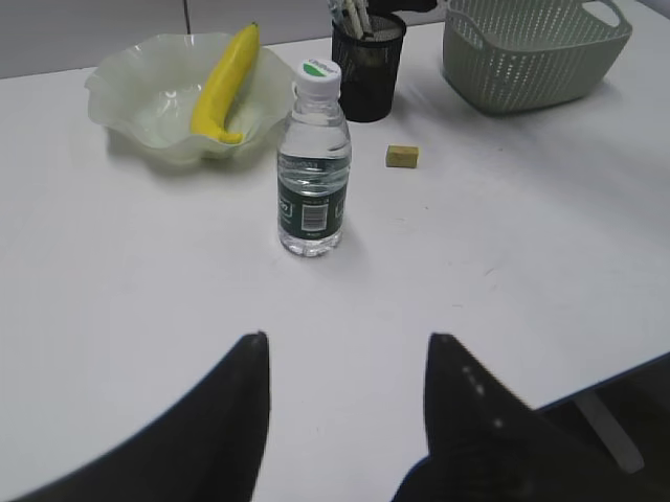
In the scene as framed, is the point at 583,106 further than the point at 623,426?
No

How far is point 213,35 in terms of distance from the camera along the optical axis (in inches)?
23.97

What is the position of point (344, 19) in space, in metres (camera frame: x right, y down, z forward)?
(0.011, -0.235, 0.571)

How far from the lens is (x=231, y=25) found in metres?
0.680

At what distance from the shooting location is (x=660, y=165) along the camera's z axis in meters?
0.585

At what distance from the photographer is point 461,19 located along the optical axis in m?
0.603

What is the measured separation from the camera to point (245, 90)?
1.978 feet

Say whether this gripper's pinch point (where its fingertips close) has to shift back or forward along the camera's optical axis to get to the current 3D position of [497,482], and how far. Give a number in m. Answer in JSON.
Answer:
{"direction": "back", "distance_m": 0.049}

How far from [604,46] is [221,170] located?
0.452 metres

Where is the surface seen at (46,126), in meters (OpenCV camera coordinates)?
(-0.312, -0.114, 0.563)

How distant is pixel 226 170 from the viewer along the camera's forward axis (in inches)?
20.98

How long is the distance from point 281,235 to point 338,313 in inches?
3.49

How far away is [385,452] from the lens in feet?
1.148

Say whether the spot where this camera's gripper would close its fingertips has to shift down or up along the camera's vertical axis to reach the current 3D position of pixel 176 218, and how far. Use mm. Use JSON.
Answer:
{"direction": "up", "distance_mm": 48}

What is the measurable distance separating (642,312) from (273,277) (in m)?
0.317

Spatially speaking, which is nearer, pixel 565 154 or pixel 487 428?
pixel 487 428

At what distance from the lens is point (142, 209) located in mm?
488

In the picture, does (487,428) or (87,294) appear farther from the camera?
(87,294)

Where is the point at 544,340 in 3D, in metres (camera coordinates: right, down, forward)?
(0.169, 0.088, 0.419)

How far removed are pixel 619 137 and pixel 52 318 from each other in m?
0.621

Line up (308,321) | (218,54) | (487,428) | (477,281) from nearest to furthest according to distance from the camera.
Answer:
1. (487,428)
2. (308,321)
3. (477,281)
4. (218,54)

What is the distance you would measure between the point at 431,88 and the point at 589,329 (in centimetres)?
36.7

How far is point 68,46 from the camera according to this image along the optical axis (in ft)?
2.043

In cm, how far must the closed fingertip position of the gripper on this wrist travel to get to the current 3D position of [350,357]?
28.3

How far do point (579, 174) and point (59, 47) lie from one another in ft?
2.027

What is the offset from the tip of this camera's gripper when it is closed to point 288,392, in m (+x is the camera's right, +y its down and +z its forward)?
(-0.037, 0.081, 0.254)

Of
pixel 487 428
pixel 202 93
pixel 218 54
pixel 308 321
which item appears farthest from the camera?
pixel 218 54
